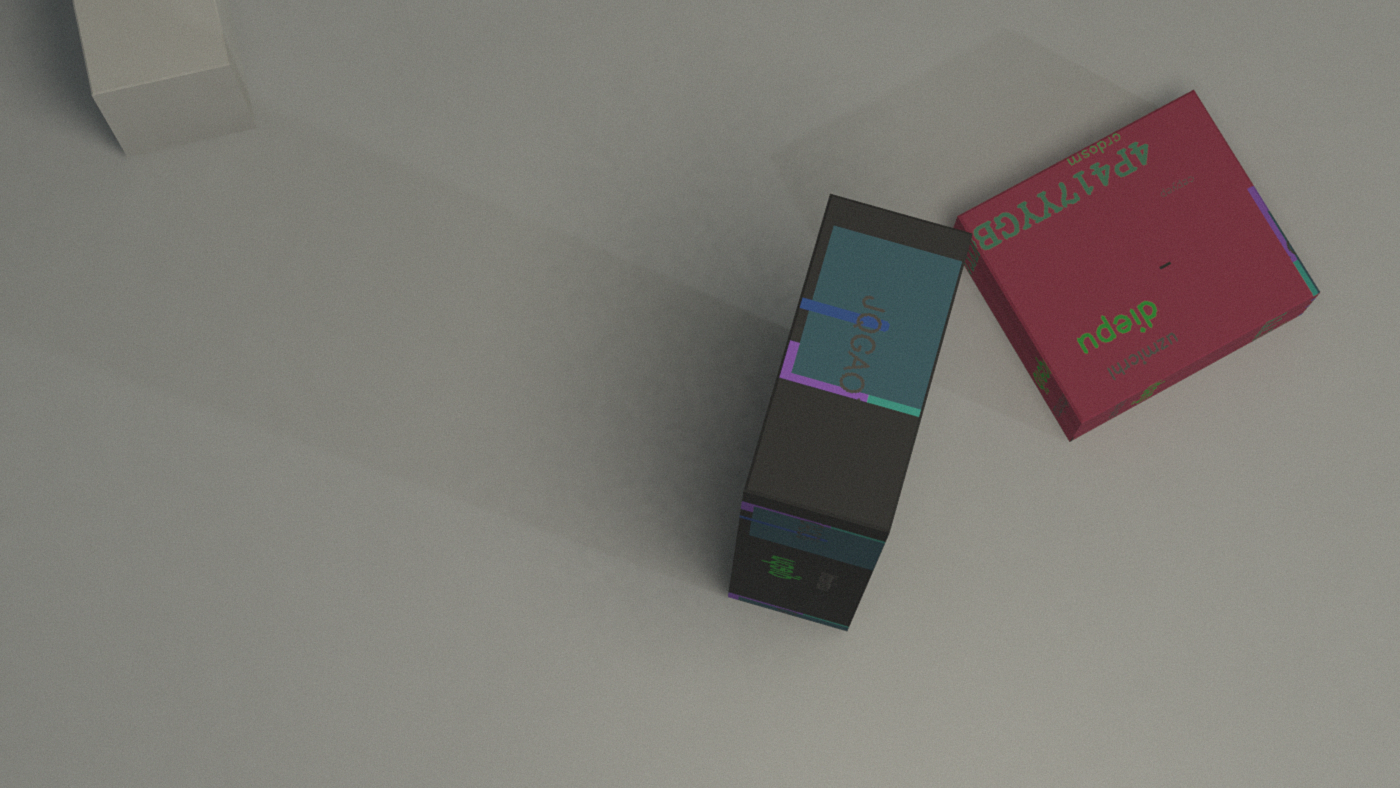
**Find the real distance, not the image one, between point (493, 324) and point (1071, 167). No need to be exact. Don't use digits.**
Nineteen centimetres.

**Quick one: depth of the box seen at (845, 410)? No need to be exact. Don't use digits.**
Seventy-five centimetres.

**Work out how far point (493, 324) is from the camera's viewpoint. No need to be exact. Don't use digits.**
Ninety-three centimetres.

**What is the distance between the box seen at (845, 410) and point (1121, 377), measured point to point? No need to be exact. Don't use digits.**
Eighteen centimetres.

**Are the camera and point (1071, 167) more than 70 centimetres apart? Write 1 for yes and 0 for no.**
1

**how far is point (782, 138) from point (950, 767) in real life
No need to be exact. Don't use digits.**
Twenty-one centimetres.

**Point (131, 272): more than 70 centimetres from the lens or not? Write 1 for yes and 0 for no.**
1

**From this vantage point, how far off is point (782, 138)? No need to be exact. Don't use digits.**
Ninety-four centimetres.

